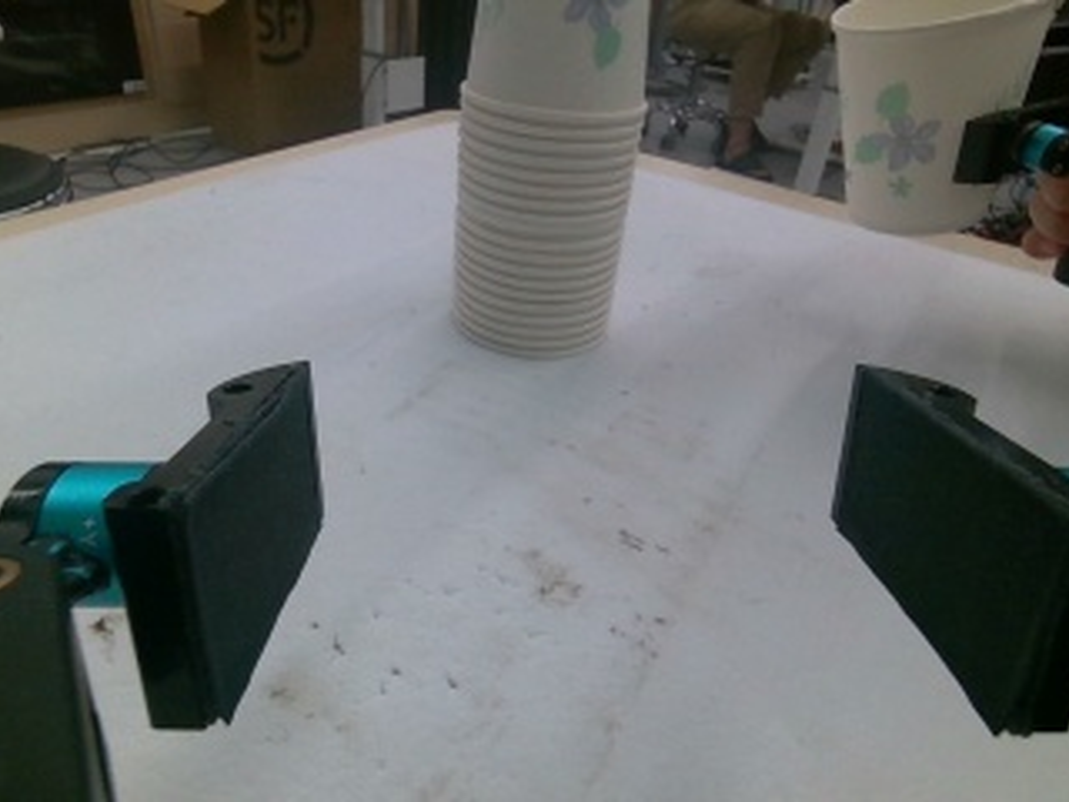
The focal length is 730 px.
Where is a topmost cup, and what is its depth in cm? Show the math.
Location: (556, 48)
Opposite edges: (472, 56), (646, 56)
Size in pixels = 646 - 472 = 174 px
Physical size: about 6.3 cm
Distance = focal length * physical size / size in pixels = 730 * 6.3 / 174 = 26.4 cm
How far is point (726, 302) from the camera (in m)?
0.38
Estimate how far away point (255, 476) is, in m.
0.08
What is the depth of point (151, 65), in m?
2.55
